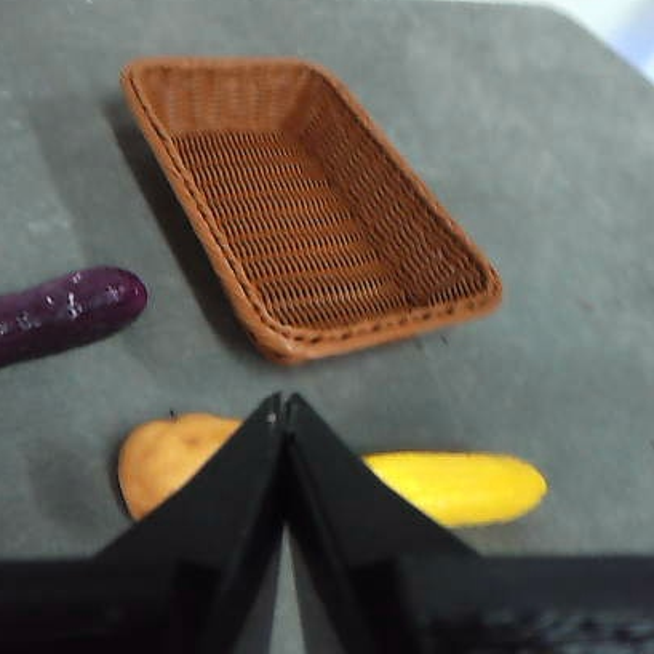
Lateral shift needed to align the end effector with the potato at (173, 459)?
left: 5.3 centimetres
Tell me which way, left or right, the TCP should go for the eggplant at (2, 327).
left
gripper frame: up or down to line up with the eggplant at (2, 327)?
down
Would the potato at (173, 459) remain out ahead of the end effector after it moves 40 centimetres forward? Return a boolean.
false
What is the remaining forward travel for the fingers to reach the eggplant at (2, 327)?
24.6 centimetres
